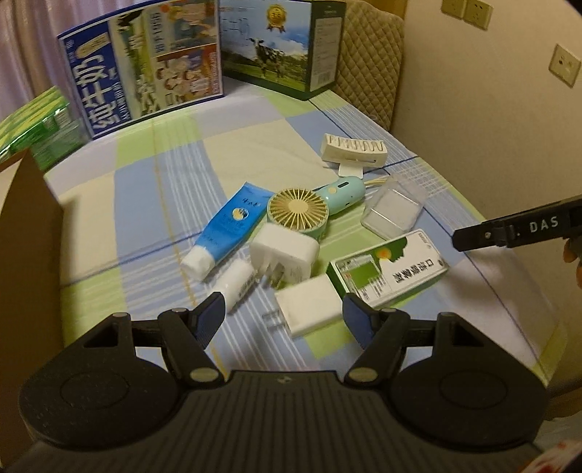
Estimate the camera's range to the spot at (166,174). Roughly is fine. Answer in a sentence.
From where the picture was taken, the spot at (166,174) is about 34 centimeters away.
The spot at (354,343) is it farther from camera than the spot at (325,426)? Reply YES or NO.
YES.
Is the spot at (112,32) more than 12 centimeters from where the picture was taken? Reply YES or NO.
YES.
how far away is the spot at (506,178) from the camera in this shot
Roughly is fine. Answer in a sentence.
The spot at (506,178) has a depth from the camera of 63 centimeters.
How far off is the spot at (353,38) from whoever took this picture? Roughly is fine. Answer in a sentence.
The spot at (353,38) sits 60 centimeters from the camera.
